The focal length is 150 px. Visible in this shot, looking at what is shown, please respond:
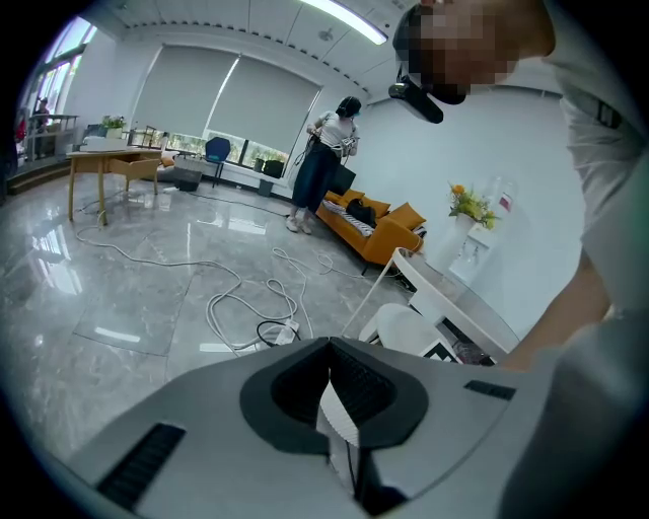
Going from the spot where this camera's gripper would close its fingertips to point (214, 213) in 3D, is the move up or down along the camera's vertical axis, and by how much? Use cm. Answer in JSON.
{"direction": "up", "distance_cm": 49.3}

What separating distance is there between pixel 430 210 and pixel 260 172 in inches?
115.65

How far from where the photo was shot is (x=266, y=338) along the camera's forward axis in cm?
49.4

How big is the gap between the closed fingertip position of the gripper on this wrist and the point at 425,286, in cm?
28.2

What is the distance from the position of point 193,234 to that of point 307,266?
32.01 inches

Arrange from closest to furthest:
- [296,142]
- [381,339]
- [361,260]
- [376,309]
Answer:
1. [381,339]
2. [376,309]
3. [361,260]
4. [296,142]

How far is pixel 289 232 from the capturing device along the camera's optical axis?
4.968 feet

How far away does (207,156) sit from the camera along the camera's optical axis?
1829 millimetres

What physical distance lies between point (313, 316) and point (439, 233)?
4.777ft

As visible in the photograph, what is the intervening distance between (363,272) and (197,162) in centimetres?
221.2

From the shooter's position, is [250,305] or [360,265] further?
[360,265]

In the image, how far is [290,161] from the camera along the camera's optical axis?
2728 millimetres

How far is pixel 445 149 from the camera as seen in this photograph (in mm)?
1255

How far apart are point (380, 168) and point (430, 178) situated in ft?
2.917

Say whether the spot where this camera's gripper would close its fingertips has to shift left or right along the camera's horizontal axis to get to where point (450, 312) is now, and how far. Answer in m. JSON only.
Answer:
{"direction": "right", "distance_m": 0.233}

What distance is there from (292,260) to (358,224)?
72.5cm

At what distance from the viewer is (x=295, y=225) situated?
1.623 m

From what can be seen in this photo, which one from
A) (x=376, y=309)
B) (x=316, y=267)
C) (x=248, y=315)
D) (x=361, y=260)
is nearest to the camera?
(x=248, y=315)

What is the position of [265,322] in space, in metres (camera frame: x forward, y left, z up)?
(0.515, 0.228, -0.226)

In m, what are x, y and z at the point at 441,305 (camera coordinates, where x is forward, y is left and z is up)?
(0.263, -0.231, -0.091)

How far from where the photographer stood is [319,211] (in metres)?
2.104

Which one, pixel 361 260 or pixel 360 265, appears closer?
pixel 360 265

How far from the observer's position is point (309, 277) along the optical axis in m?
0.975

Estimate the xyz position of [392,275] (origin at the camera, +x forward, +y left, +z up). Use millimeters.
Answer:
(1663, -742, -162)

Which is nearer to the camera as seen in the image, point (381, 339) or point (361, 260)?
point (381, 339)

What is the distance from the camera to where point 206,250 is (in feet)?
2.437

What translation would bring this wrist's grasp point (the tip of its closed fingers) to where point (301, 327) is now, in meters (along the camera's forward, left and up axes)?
(0.503, 0.118, -0.230)
